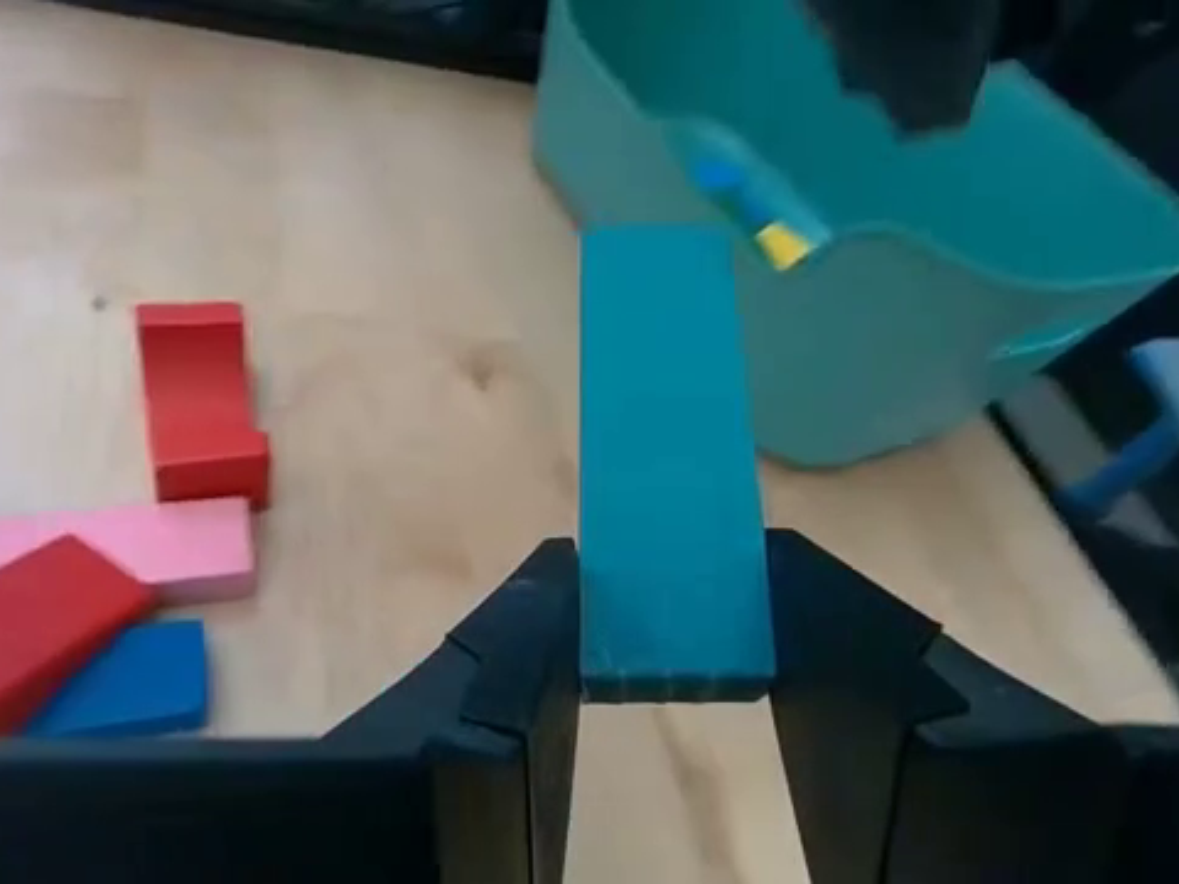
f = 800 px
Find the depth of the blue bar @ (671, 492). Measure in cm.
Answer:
about 10.5 cm
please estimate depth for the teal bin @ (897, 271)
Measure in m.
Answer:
about 0.237 m
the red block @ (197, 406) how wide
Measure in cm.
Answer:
about 2.9 cm
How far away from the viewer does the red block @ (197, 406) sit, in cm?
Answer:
about 23.5 cm
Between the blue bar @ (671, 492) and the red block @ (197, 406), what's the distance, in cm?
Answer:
about 18.2 cm
